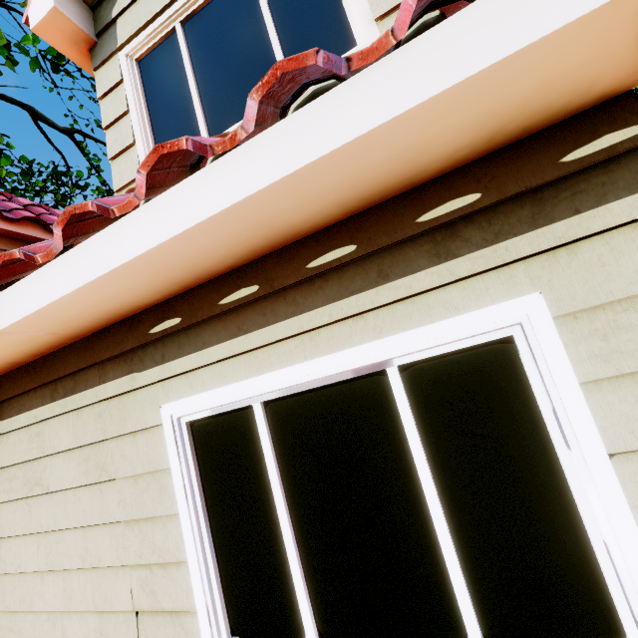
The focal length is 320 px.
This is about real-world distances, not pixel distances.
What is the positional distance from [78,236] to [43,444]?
64.8 inches

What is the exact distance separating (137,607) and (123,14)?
3.85m

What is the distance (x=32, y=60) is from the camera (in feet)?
19.5

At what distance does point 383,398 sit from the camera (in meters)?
1.46

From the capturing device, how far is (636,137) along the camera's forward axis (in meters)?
1.13

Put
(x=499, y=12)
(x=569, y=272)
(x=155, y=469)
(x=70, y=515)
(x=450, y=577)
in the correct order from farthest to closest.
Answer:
(x=70, y=515) → (x=155, y=469) → (x=450, y=577) → (x=569, y=272) → (x=499, y=12)

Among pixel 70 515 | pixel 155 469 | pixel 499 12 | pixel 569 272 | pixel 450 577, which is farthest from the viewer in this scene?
pixel 70 515

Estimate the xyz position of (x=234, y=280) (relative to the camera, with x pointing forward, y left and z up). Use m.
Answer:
(1.75, 0.46, 0.21)

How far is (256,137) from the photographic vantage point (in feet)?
3.77

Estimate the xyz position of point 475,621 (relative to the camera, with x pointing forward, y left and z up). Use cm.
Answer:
(126, -61, -119)

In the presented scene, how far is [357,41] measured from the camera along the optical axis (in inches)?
62.4

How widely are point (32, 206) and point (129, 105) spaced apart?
419 cm

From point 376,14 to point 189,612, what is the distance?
10.5 ft

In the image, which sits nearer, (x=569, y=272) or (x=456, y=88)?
(x=456, y=88)

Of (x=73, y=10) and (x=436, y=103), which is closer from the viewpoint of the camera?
(x=436, y=103)

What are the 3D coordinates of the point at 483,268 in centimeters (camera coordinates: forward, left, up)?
(128, -66, 20)

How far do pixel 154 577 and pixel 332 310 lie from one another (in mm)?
1868

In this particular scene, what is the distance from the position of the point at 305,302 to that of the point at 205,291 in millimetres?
633

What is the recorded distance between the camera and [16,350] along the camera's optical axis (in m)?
2.08

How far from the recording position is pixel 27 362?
2.41 m

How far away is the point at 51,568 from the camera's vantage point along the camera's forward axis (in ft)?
7.11

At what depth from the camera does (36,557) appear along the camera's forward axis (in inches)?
88.3

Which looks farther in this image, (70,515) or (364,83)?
(70,515)
